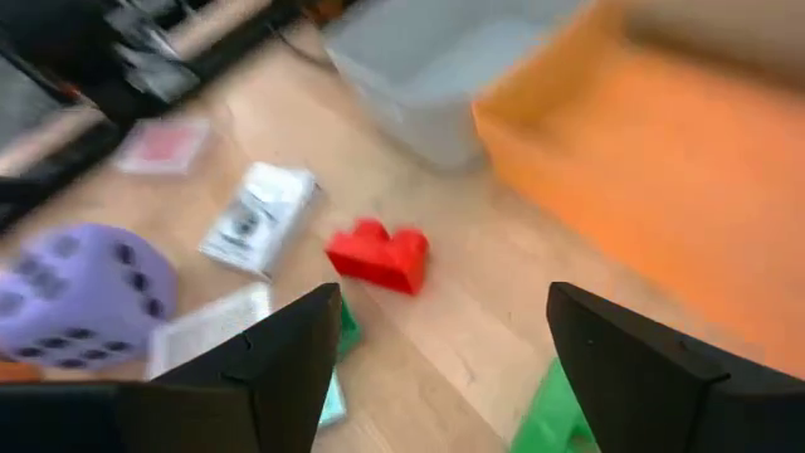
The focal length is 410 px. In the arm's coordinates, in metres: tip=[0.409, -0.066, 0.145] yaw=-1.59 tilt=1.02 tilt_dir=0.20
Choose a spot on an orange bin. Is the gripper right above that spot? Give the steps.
Orange bin: pixel (644, 140)
Going straight down, the gripper lands at: (509, 409)
Gap right in the image ≈ 0.119 m
Gap up in the image ≈ 0.169 m
Image right, in the arm's axes = (cos(yaw), sin(yaw)) = (cos(-1.59), sin(-1.59)) = (-0.019, -1.000)
Image up, in the arm's axes = (-sin(yaw), cos(yaw)) = (1.000, -0.019)
Move = gap right · image right + gap up · image up = 0.119 · (-0.019, -1.000) + 0.169 · (1.000, -0.019) = (0.167, -0.122) m
Target = tip + move = (0.409, -0.066) + (0.167, -0.122) = (0.576, -0.188) m
Length of the move = √(0.167² + (-0.122)²) = 0.207 m
Lined up (within 0.02 m)? 0.207 ≥ 0.02, so no
